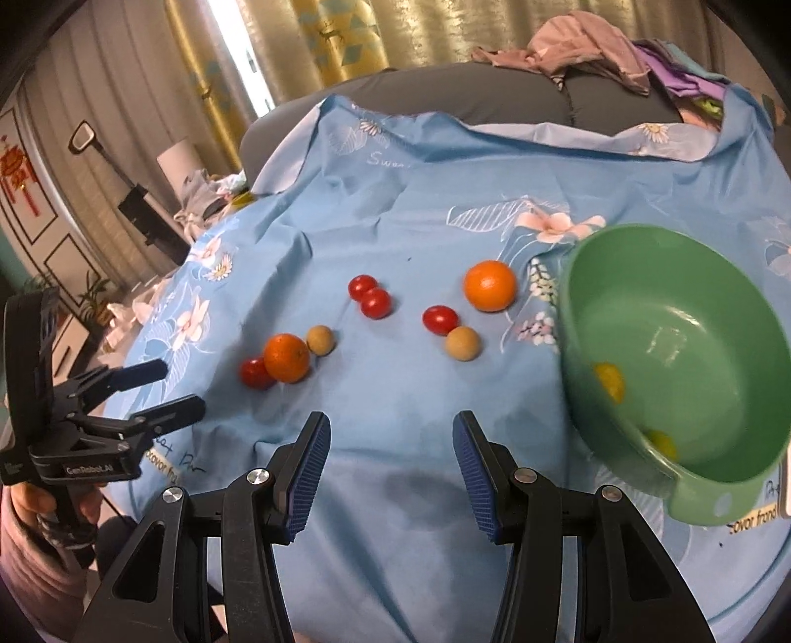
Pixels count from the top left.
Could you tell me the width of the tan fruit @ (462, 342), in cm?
2.8 cm

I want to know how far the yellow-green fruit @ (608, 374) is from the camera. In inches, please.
6.1 in

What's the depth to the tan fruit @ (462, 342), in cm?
21.9 cm

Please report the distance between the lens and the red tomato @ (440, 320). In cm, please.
23.9 cm

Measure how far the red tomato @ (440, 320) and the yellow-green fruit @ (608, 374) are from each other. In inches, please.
5.2 in

